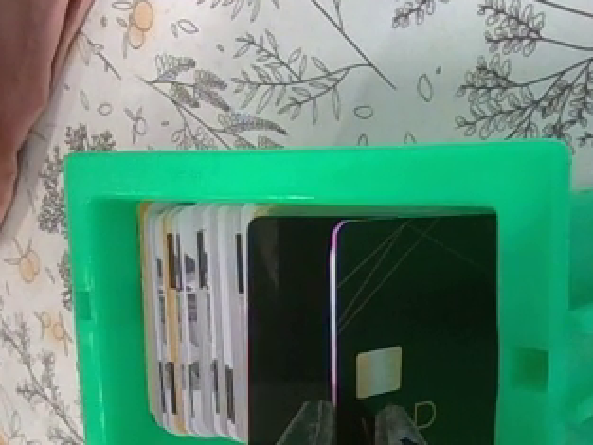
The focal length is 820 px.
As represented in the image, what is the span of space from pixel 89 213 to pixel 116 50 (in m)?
0.123

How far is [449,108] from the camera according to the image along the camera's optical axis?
0.217 metres

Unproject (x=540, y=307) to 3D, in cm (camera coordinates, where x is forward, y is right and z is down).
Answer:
(12.0, 3.7, 1.3)

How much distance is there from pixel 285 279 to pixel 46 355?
8.66 inches

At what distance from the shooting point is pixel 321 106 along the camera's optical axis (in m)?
0.244

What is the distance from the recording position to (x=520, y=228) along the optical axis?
0.122m

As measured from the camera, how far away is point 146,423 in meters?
0.201

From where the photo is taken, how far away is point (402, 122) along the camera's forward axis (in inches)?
8.91

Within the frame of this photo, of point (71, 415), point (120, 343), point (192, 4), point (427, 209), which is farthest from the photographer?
point (71, 415)

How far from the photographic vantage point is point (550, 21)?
198 millimetres

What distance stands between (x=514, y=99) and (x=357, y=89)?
4.8 cm

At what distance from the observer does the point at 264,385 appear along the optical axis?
0.515 ft

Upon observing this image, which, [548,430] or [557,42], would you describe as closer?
[548,430]

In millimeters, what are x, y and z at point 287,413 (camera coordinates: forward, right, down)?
(153, -2, 36)

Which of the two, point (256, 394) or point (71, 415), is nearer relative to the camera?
point (256, 394)

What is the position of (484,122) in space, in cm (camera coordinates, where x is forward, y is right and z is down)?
(21.1, 4.8, -2.5)

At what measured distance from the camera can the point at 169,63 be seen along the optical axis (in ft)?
0.926

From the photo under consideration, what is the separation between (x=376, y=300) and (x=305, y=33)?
4.92 inches

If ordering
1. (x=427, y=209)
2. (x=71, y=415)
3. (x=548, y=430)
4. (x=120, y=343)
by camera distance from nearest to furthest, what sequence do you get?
(x=548, y=430)
(x=427, y=209)
(x=120, y=343)
(x=71, y=415)

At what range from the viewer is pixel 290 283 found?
150 mm

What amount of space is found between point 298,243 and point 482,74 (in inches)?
3.43

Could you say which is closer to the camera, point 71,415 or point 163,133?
point 163,133

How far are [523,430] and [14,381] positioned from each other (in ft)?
0.933
